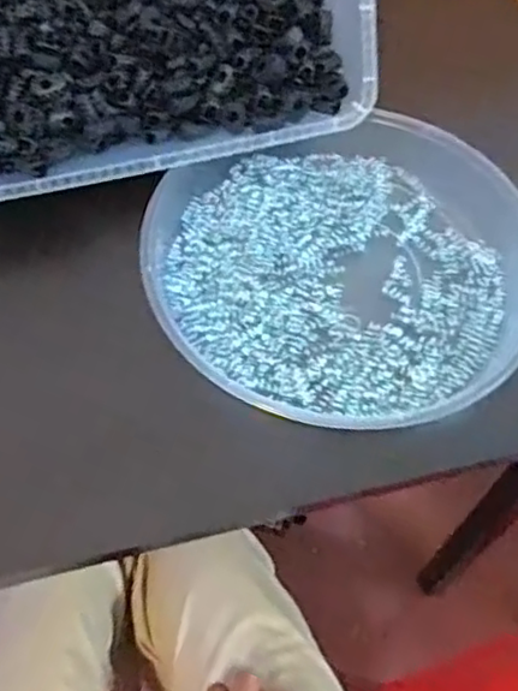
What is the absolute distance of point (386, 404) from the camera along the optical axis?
0.420 meters

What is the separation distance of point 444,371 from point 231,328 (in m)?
0.124

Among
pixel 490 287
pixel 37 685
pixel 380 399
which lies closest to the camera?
pixel 380 399

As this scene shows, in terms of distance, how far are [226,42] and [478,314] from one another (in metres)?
0.236

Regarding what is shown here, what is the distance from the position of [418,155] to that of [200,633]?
379mm

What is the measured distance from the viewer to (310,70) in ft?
1.574

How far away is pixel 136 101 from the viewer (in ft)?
1.569

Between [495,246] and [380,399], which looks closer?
[380,399]

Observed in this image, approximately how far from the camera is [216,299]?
451 millimetres

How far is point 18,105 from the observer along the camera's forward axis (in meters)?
0.461

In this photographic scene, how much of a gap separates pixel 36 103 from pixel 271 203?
165 millimetres

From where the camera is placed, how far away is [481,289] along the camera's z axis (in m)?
0.468

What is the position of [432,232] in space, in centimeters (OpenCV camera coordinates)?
(11.2, -7.4, 49.1)

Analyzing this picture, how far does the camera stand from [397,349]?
44.3 cm

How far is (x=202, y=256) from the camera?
46.8 cm

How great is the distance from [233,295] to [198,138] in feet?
0.362

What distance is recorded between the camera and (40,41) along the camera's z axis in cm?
46.8

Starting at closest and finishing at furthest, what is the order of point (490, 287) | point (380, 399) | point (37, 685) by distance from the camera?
point (380, 399) < point (490, 287) < point (37, 685)

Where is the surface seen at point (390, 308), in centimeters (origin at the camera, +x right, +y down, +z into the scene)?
(7.9, -2.3, 46.0)

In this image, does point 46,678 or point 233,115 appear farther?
point 46,678

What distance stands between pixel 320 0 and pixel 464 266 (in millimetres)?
199

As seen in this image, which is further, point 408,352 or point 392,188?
point 392,188

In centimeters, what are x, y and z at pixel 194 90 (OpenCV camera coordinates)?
(-4.2, -16.6, 47.7)
